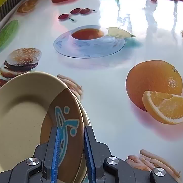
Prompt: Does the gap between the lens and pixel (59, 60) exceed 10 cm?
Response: Yes

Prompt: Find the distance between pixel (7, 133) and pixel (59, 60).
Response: 12.0 cm

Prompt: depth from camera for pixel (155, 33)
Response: 18.9 cm

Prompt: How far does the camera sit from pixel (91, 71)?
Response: 18.8 cm

